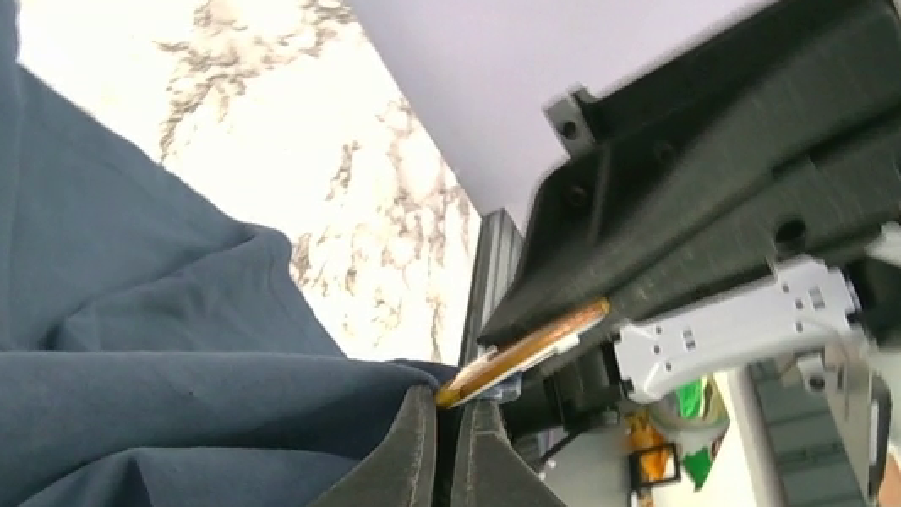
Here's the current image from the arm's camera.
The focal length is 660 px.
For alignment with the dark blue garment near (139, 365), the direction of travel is left.
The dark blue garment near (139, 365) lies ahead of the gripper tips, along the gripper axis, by 0.6 inches.
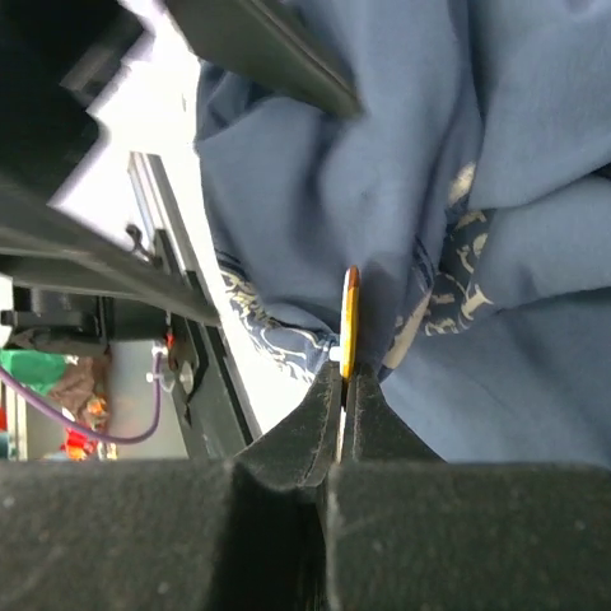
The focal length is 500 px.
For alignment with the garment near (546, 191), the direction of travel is right.
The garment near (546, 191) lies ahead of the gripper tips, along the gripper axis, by 1.1 inches.
